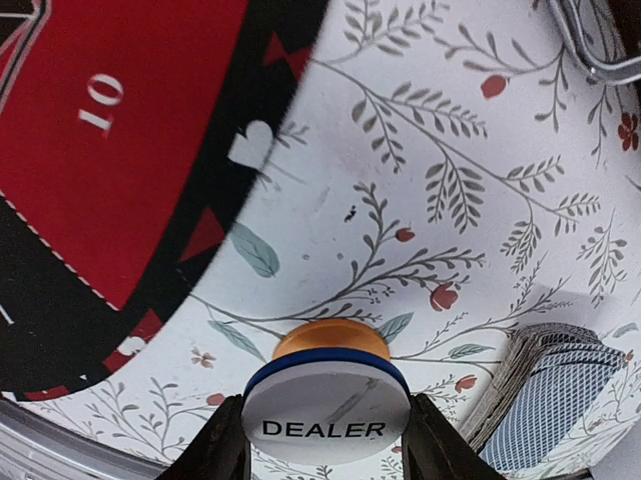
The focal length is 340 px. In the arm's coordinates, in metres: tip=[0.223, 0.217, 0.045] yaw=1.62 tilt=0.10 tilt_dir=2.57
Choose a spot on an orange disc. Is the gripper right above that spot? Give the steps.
Orange disc: pixel (335, 332)
Where the gripper would land: (326, 412)
Gap right in the picture ≈ 0.005 m
Gap up in the picture ≈ 0.006 m
Picture right, in the arm's axes = (cos(yaw), sin(yaw)) = (cos(1.62), sin(1.62)) = (-0.049, 0.999)
Picture up, in the arm's axes = (-sin(yaw), cos(yaw)) = (-0.999, -0.049)
Move = gap right · picture right + gap up · picture up = 0.005 · (-0.049, 0.999) + 0.006 · (-0.999, -0.049) = (-0.006, 0.005) m
Target = tip + move = (0.223, 0.217) + (-0.006, 0.005) = (0.217, 0.222) m
Distance to move = √((-0.006)² + 0.005²) = 0.008 m
Lined up (within 0.02 m)? 0.008 < 0.02, so yes
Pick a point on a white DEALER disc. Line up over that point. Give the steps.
White DEALER disc: pixel (331, 410)
Where the gripper would land: (326, 412)
Gap right in the picture ≈ 0.001 m
Gap up in the picture ≈ 0.011 m
Picture right, in the arm's axes = (cos(yaw), sin(yaw)) = (cos(1.62), sin(1.62)) = (-0.049, 0.999)
Picture up, in the arm's axes = (-sin(yaw), cos(yaw)) = (-0.999, -0.049)
Move = gap right · picture right + gap up · picture up = 0.001 · (-0.049, 0.999) + 0.011 · (-0.999, -0.049) = (-0.011, 0.000) m
Target = tip + move = (0.223, 0.217) + (-0.011, 0.000) = (0.212, 0.217) m
Distance to move = √((-0.011)² + 0.000²) = 0.011 m
Lined up before moving (within 0.02 m)? 0.011 < 0.02, so yes
